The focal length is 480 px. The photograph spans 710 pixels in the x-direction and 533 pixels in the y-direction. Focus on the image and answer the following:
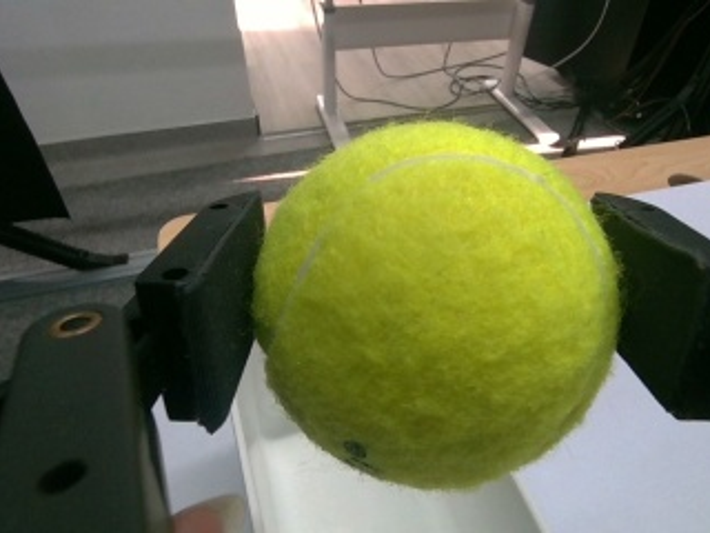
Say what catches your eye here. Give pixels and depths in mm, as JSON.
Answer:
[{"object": "tennis ball", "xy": [435, 300], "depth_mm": 56}]

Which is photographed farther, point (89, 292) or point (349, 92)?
point (349, 92)

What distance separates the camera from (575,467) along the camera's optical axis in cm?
26.6

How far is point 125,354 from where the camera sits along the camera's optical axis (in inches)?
2.68

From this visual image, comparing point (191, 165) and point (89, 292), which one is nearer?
point (89, 292)

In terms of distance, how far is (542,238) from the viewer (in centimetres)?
5.8

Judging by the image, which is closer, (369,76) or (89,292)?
(89,292)

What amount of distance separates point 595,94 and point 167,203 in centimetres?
163.9

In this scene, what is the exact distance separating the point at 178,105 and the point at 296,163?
445 millimetres

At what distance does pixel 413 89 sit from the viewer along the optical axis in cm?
210.6

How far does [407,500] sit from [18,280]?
135.0 cm

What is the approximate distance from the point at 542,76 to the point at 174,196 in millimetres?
1712

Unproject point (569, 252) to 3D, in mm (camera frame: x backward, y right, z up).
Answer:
(-60, 28, 2)

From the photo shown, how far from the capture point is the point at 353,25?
1.638 metres

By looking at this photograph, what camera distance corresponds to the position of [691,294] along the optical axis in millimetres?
71

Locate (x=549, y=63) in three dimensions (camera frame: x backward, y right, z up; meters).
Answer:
(-1.923, 0.805, 0.841)

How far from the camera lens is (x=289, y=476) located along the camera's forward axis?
264mm

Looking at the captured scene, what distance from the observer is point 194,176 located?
5.325 feet
